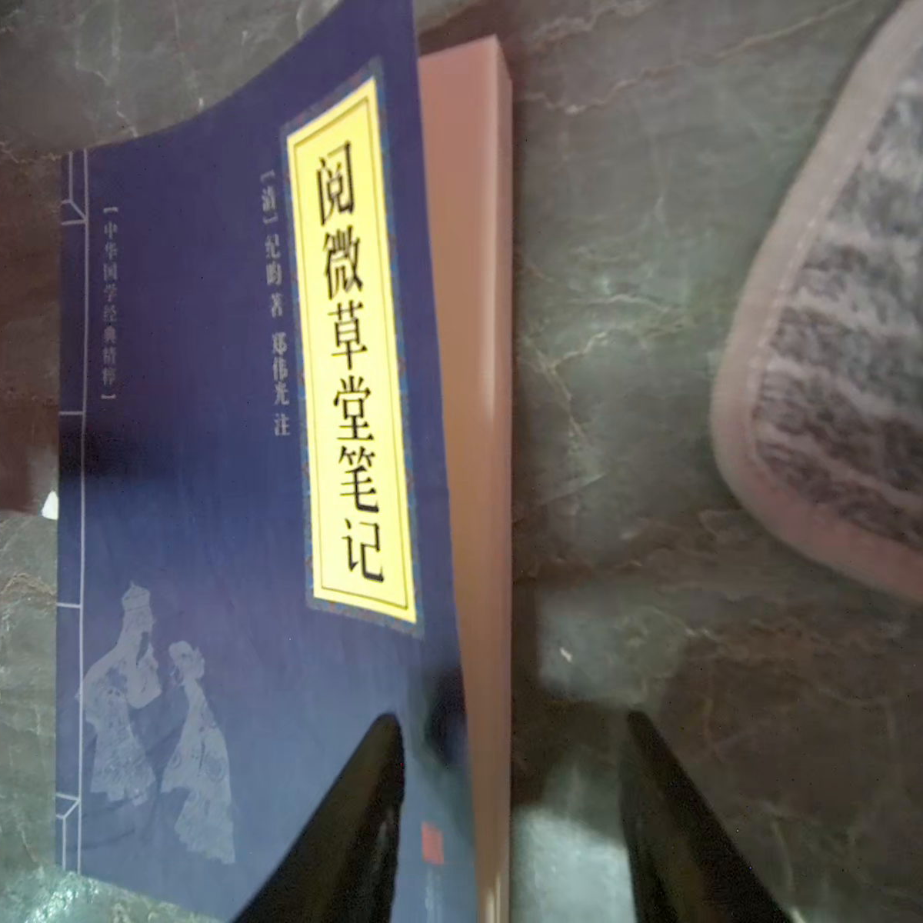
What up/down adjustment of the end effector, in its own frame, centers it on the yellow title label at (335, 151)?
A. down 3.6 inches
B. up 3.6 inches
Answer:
B. up 3.6 inches
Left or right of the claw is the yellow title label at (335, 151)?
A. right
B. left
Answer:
B. left
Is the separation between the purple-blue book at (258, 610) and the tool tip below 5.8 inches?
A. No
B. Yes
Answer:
B. Yes
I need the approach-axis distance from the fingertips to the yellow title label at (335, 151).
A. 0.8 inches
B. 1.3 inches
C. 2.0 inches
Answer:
C. 2.0 inches
